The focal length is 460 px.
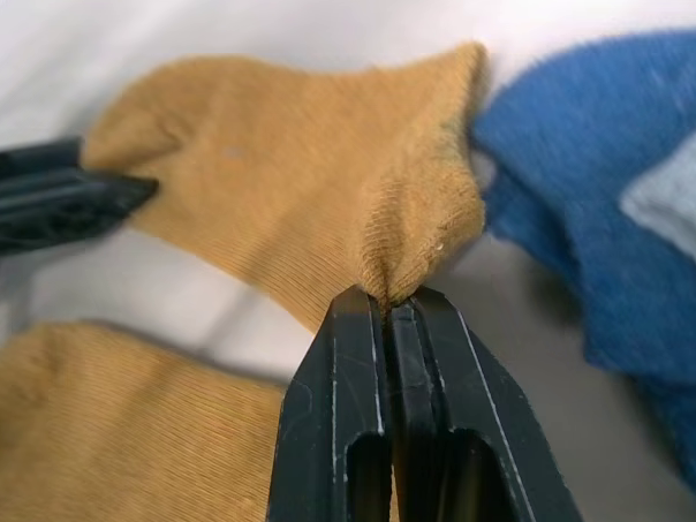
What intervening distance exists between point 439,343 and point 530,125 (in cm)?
6.1

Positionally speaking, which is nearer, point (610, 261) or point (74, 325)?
point (610, 261)

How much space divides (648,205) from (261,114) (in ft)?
0.379

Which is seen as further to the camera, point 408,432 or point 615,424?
point 615,424

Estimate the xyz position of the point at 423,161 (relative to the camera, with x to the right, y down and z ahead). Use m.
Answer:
(0.017, -0.022, 0.103)

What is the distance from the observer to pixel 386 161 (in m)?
0.115

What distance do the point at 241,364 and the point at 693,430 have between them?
99mm

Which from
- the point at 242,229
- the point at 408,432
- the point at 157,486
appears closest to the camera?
the point at 408,432

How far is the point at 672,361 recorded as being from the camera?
3.00 inches

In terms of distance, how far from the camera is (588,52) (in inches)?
4.35

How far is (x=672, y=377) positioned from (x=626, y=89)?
0.064 metres

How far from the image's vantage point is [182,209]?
151mm

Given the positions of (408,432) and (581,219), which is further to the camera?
(581,219)

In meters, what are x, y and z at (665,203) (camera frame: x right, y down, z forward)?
(0.056, -0.010, 0.080)

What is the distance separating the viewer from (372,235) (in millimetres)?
93

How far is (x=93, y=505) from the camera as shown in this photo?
0.373ft

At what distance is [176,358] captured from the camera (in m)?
0.125

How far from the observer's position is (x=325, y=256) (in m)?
0.114

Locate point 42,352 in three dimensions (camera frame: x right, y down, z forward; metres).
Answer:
(-0.099, 0.029, 0.143)

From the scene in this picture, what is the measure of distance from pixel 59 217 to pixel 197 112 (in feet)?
0.203

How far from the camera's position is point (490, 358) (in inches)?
2.69

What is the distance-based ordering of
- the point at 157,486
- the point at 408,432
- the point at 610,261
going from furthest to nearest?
the point at 157,486 > the point at 610,261 > the point at 408,432

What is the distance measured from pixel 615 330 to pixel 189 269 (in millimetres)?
122
